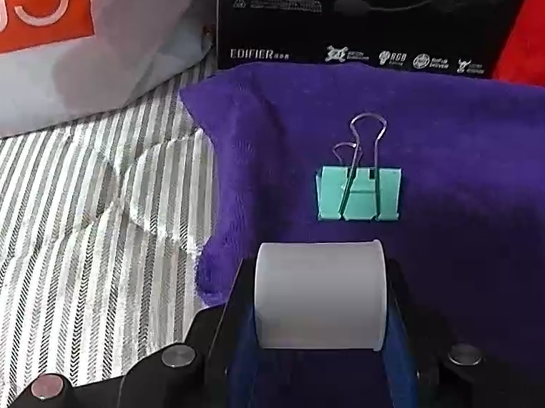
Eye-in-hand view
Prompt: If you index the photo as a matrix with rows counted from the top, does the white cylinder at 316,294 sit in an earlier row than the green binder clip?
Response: no

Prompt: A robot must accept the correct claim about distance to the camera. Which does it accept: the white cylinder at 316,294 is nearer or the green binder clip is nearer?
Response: the white cylinder is nearer

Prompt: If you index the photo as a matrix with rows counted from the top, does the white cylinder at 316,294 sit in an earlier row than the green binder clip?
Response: no

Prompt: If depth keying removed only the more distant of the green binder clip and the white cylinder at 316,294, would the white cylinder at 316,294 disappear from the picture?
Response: no

